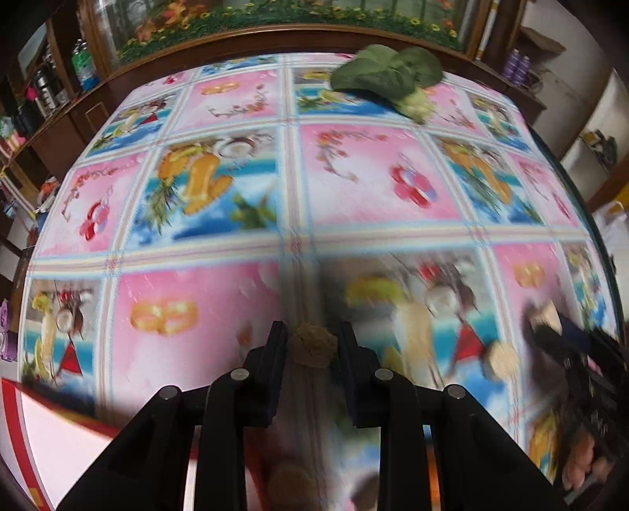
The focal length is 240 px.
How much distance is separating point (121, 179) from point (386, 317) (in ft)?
0.879

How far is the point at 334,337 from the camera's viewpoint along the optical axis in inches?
4.70

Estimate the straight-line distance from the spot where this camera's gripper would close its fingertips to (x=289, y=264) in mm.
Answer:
41

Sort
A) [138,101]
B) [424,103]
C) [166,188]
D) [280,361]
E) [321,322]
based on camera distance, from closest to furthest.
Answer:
1. [280,361]
2. [321,322]
3. [166,188]
4. [424,103]
5. [138,101]

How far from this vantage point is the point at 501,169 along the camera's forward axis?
0.210 m

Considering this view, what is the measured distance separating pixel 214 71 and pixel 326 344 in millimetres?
404

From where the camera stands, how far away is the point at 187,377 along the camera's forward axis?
115mm

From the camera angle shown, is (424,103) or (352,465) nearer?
(352,465)

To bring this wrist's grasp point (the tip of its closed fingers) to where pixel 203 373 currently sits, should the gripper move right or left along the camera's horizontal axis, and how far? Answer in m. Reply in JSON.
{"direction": "left", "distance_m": 0.061}

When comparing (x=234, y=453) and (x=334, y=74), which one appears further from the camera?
(x=334, y=74)

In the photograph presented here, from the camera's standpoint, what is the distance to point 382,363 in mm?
124

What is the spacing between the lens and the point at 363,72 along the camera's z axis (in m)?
0.206

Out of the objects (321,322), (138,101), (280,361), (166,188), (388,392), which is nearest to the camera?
(388,392)

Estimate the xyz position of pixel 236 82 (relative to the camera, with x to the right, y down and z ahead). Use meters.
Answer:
(-0.103, -0.251, 0.250)

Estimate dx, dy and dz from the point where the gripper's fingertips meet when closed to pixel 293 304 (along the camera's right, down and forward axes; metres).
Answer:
(-0.010, -0.013, 0.006)

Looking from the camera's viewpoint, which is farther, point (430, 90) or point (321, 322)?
point (430, 90)

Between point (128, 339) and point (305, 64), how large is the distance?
0.389 metres

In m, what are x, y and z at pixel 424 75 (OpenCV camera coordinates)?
(0.140, -0.236, 0.206)

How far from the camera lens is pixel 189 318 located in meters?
0.130

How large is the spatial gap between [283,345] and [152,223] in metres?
0.141

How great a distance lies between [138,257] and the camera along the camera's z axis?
14.5cm

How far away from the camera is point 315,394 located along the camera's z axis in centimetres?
11.6

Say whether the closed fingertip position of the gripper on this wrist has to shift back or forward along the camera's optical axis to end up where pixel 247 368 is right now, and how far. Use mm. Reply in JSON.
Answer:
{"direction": "back", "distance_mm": 46}

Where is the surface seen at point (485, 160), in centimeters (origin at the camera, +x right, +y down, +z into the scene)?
(20.6, -12.6, 21.3)

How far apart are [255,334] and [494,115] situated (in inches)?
19.17

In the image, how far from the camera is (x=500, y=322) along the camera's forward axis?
13.3 cm

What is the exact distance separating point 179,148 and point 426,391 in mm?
268
